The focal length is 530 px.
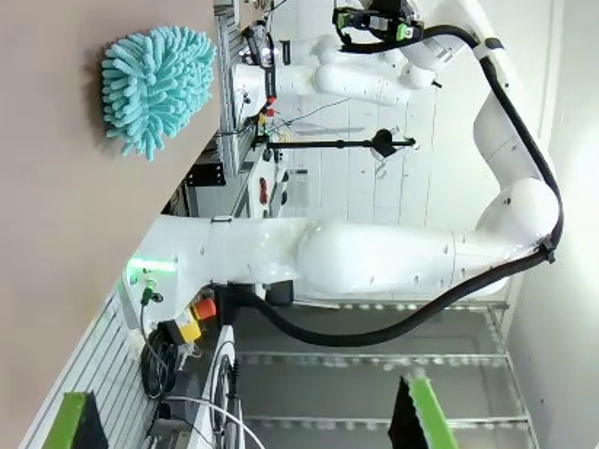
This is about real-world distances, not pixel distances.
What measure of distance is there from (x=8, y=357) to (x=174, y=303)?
58.5 cm

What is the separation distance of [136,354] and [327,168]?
312.1 centimetres

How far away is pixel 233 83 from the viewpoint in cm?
184.3

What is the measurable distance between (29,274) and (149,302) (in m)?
0.546

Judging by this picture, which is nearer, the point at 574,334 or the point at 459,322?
the point at 574,334

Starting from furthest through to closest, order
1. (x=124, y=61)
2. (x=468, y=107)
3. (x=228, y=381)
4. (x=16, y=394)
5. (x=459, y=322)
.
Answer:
(x=459, y=322) > (x=468, y=107) > (x=228, y=381) > (x=124, y=61) > (x=16, y=394)

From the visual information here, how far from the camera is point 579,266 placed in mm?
3237

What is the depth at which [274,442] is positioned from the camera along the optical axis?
338.8cm

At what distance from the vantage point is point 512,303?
421.5 centimetres

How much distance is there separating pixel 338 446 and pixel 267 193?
75.21 inches

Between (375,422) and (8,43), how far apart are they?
12.054 feet

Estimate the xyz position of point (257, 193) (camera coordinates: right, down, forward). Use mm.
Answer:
(-183, -138, 2313)

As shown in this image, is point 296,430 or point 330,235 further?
point 296,430

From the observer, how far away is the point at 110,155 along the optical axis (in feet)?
1.501

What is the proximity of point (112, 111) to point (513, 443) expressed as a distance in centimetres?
401.8

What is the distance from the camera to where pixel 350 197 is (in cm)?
403.1

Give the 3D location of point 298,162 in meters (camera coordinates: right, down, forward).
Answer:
(-0.007, -0.455, 3.869)

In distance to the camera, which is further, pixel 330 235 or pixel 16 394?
pixel 330 235

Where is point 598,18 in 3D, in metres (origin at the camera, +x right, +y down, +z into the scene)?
(1.917, -1.327, 2.822)

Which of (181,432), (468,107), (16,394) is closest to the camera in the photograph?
(16,394)

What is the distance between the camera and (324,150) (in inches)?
150.50

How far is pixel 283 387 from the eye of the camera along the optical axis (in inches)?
147.25

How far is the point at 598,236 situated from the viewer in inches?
118.61
